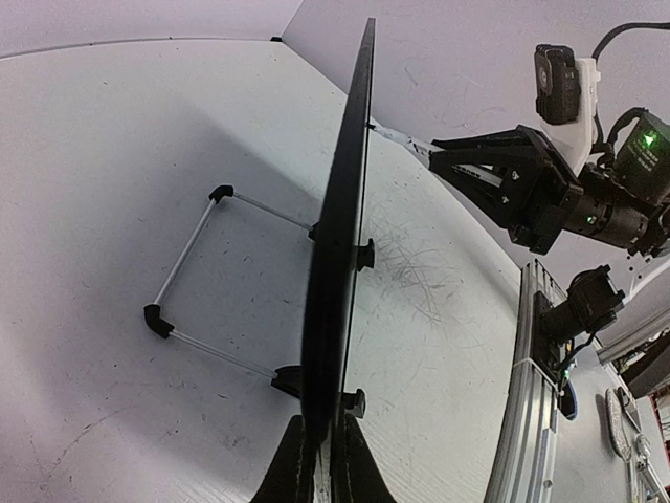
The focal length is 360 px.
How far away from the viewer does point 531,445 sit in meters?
0.33

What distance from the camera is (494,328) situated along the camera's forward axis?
45.4 centimetres

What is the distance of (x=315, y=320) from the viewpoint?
0.06m

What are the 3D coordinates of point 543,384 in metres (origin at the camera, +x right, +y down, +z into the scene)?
(0.313, 0.200, 0.421)

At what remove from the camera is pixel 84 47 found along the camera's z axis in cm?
34.2

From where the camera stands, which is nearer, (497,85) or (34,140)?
(34,140)

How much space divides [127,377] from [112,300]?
55mm

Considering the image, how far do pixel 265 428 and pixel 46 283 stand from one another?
0.18 m

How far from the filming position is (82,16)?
330 millimetres

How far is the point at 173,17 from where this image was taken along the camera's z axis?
0.46m

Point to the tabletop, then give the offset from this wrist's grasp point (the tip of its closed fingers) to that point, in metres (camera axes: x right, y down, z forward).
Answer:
[419, 272], offset (0.114, -0.017, 0.333)

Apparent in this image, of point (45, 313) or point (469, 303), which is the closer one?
point (45, 313)

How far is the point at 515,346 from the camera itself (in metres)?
0.46

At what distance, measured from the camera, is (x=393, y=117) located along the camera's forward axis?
685mm

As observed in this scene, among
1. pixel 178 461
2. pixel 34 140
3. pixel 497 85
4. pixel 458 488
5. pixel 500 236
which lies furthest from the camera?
pixel 500 236

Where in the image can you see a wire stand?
(194, 288)

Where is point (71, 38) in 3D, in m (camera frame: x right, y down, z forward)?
(-0.349, -0.283, 0.345)

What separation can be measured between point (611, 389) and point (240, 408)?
2.529 ft

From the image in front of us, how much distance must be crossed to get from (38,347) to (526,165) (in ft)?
1.12
